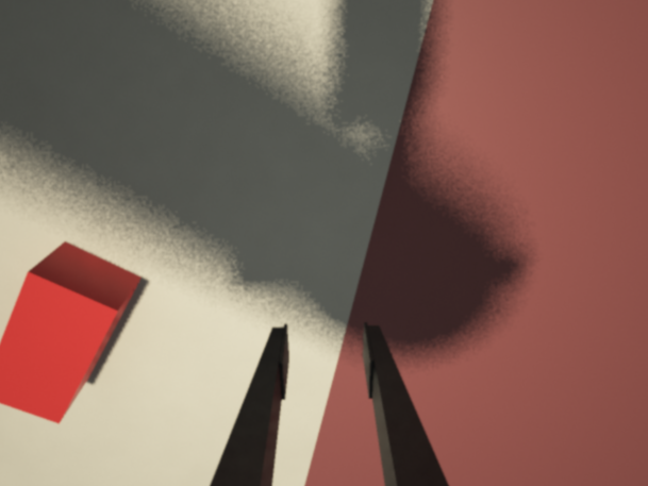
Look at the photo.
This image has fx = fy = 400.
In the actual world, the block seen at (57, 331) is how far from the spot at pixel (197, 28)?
approx. 12.3 cm

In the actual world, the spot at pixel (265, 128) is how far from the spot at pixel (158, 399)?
approx. 14.9 cm

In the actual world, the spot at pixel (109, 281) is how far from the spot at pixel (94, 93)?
approx. 7.1 cm

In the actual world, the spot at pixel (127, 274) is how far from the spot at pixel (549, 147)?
approx. 17.9 cm

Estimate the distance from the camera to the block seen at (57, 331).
approx. 15.5 cm

